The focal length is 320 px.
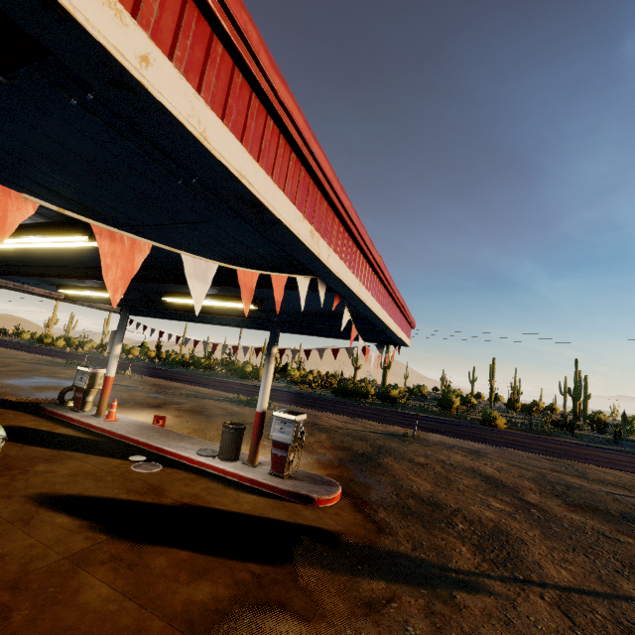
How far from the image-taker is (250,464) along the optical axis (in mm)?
8281

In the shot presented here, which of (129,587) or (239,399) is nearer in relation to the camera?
(129,587)

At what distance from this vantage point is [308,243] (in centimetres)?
278

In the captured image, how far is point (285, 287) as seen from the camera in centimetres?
486

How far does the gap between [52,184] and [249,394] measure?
20560mm

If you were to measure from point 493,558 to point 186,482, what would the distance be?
6.35 m

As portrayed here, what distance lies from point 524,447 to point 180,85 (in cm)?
1935

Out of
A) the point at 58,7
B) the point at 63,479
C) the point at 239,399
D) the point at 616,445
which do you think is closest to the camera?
the point at 58,7

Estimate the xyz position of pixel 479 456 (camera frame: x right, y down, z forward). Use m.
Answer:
(6.49, 5.58, 12.71)

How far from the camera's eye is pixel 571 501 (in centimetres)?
915

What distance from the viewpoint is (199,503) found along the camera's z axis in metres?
6.27

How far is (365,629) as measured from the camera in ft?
12.6

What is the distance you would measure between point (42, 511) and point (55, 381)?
52.1 ft

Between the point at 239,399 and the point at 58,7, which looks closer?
the point at 58,7

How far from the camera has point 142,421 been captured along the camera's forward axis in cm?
1180

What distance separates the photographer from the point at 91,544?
459 centimetres

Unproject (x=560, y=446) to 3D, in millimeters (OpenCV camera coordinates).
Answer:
(13455, 7181, 17609)

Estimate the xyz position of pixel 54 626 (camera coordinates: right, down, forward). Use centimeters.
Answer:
(-270, 317, 326)

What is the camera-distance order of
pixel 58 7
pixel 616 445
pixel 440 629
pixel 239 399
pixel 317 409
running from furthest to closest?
1. pixel 616 445
2. pixel 317 409
3. pixel 239 399
4. pixel 440 629
5. pixel 58 7

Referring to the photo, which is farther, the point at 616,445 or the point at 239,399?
the point at 616,445

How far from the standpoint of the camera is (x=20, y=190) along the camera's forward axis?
10.8 feet

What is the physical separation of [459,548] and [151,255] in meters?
7.58

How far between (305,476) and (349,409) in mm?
14057
